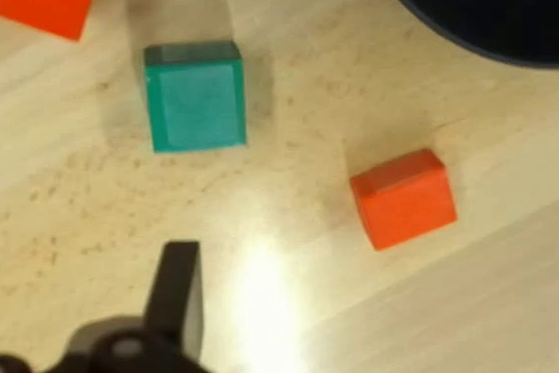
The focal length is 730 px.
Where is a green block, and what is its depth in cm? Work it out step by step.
Pixel: (192, 70)
Endpoints: (192, 43), (199, 149)
Apparent span = sqrt((199 - 192)^2 + (149 - 43)^2) = 106 px
Actual span: about 3.8 cm
Distance = focal length * actual span / apparent span = 730 * 3.8 / 106 = 26.2 cm
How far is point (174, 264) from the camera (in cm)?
14.3
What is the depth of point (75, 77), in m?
0.27
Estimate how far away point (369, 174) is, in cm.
30.7
